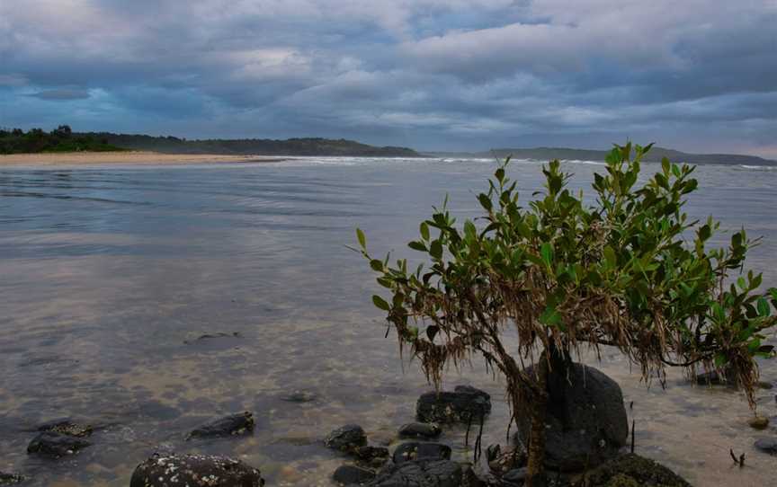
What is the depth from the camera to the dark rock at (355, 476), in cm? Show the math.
Opposite edges: (331, 474), (375, 474)
Actual size across the view: about 33.9 cm
Size in the image = 375 - 331 = 44 px
Focal length: about 680 px
Depth = focal length * actual size / size in the image = 680 * 33.9 / 44 = 523.9 cm
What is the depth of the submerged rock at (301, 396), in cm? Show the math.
Opposite edges: (281, 397), (317, 396)
Actual size across the view: about 36.7 cm
Size in the image = sqrt((317 - 281)^2 + (397 - 396)^2) = 36 px
Depth = focal length * actual size / size in the image = 680 * 36.7 / 36 = 693.2 cm
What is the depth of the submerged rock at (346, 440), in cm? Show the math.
Opposite edges: (324, 441), (367, 441)
Actual size across the view: about 37.5 cm
Size in the image = 367 - 324 = 43 px
Depth = focal length * actual size / size in the image = 680 * 37.5 / 43 = 593.0 cm
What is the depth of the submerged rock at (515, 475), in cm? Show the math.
Opposite edges: (502, 476), (525, 476)
Actual size across the view: about 18.0 cm
Size in the image = 525 - 502 = 23 px
Depth = focal length * actual size / size in the image = 680 * 18.0 / 23 = 532.2 cm
